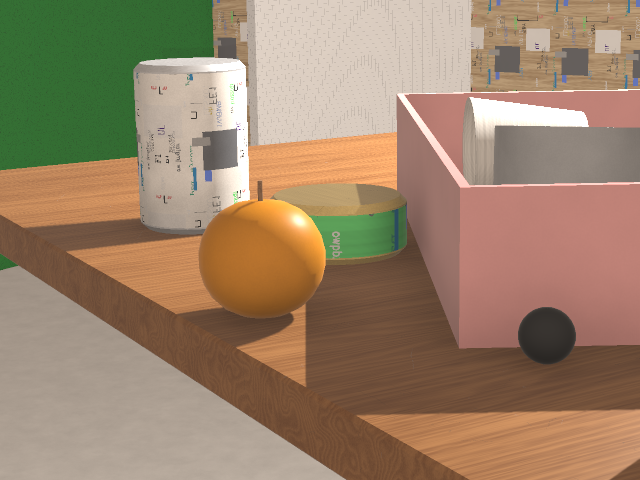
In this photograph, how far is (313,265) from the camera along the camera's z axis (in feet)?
2.062

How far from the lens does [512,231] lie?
22.83 inches

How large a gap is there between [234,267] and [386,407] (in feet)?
0.437

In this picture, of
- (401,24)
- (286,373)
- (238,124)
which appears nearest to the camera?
(286,373)

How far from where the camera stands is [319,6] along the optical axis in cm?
368.9

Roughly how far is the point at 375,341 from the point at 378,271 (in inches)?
5.38

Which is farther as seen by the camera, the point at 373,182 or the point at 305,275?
the point at 373,182

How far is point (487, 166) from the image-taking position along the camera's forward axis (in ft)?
2.834

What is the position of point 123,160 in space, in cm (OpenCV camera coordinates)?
(-17.7, -7.2, 116.0)

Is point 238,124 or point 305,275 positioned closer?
point 305,275

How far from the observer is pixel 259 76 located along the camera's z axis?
3.633 metres

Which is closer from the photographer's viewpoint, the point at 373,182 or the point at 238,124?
the point at 238,124

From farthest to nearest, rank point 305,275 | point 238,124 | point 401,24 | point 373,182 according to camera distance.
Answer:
point 401,24, point 373,182, point 238,124, point 305,275

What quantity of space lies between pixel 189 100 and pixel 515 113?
0.730 ft

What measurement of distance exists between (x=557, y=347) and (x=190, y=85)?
1.164 feet

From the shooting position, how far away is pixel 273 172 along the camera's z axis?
1081 millimetres

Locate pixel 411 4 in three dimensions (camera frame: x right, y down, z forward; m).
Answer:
(0.273, -0.702, 3.843)

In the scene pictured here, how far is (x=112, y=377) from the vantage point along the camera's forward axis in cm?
349.5

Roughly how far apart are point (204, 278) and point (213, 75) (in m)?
0.226

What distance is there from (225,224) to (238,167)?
227 mm

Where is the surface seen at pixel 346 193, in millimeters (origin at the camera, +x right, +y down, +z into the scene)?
(16, -28, 786)

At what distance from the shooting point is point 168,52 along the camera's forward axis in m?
5.311

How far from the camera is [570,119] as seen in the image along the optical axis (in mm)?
879
